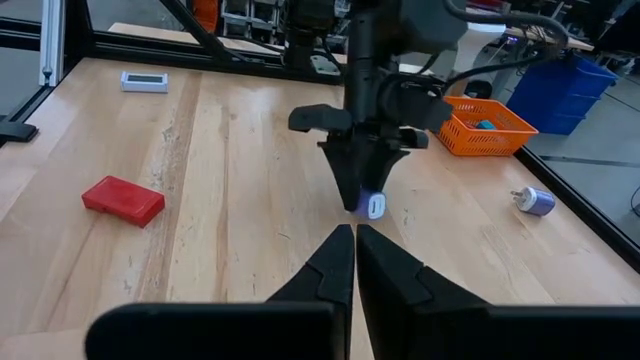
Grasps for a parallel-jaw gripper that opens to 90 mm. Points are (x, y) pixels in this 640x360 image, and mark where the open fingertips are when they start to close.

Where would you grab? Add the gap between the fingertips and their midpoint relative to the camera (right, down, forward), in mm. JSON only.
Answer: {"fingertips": [[98, 233], [147, 181]], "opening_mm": 75, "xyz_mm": [-189, 22, 309]}

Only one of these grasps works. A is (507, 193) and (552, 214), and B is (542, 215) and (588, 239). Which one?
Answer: A

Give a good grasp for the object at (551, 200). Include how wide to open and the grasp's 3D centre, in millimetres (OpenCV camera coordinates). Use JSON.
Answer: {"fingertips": [[506, 195], [555, 218]], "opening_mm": 68, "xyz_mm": [289, 35, 447]}

